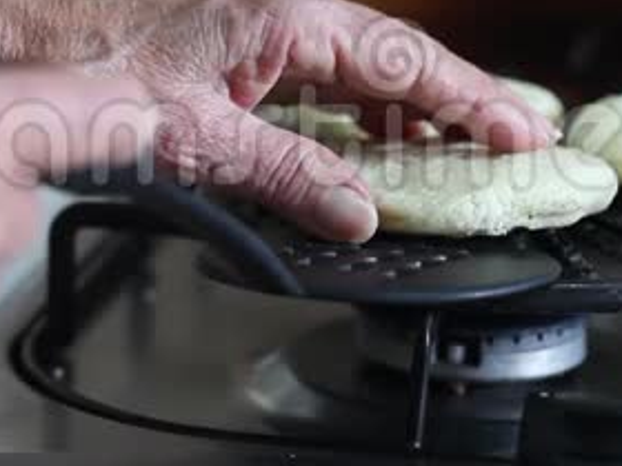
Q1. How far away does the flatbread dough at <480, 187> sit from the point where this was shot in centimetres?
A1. 72.4 centimetres.

